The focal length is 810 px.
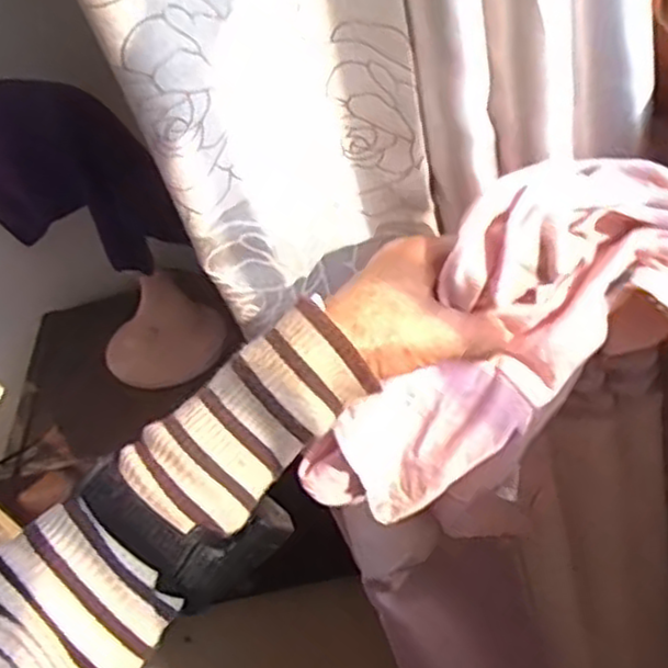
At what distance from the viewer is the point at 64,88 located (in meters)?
0.961

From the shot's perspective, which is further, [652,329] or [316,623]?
[316,623]

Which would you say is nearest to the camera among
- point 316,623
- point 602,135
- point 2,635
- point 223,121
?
point 2,635

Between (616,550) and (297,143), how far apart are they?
49.6cm

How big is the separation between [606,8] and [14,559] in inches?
15.52

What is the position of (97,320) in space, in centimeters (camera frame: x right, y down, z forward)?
(-38.3, -2.1, 131.2)

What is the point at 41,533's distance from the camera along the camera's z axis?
0.363m

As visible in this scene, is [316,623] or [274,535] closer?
[274,535]

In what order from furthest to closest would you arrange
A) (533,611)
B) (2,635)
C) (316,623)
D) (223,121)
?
(316,623) → (533,611) → (223,121) → (2,635)

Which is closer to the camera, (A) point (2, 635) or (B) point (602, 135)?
(A) point (2, 635)

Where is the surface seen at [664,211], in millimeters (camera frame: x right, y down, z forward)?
(152, -57, 374)

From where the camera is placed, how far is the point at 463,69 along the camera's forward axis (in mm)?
430

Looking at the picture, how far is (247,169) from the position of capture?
0.448 metres

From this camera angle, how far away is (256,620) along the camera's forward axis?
56.18 inches

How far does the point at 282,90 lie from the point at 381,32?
0.060 m

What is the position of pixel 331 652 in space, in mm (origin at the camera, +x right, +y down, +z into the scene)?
(-4, 558, 1421)

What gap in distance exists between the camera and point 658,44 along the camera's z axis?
0.459 metres

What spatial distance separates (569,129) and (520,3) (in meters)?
0.085

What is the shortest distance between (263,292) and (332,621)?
1071mm

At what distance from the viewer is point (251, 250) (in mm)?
478

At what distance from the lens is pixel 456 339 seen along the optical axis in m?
0.377

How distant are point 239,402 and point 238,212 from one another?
0.135m

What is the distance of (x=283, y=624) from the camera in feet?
4.682
